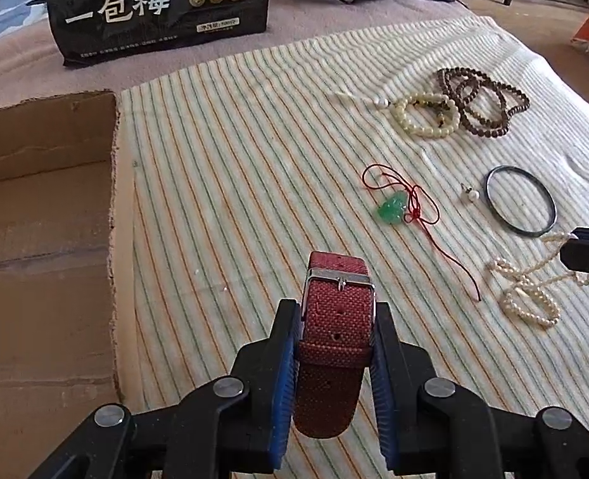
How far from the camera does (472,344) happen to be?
209 millimetres

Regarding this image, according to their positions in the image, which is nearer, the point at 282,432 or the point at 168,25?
the point at 282,432

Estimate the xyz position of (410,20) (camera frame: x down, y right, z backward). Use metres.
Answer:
(-0.284, 0.146, -0.435)

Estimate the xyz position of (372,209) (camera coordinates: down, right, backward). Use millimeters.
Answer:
(-20, 52, -258)

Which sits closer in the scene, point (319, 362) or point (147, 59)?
point (319, 362)

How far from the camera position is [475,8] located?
130.5cm

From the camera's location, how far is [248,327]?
0.685 feet

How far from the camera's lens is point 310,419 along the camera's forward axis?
11.9 centimetres

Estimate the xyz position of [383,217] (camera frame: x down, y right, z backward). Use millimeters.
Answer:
(-14, 59, -255)

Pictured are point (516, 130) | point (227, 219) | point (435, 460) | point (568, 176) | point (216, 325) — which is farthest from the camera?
point (516, 130)

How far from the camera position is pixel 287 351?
96 mm

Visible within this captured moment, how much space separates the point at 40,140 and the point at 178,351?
178 mm

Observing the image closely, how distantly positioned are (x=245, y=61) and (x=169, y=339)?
0.265m

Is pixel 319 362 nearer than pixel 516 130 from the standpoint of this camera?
Yes

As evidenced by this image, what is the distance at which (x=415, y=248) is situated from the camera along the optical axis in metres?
0.243

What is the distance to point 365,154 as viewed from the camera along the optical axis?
28.3cm

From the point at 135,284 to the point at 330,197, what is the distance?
13.7 centimetres

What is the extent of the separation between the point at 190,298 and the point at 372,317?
135 millimetres

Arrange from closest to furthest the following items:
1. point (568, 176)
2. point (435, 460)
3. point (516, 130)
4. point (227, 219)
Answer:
1. point (435, 460)
2. point (227, 219)
3. point (568, 176)
4. point (516, 130)

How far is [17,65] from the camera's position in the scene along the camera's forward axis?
0.345m

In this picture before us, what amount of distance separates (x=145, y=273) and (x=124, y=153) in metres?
0.071

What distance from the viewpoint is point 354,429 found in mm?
182

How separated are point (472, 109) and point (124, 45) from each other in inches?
14.03
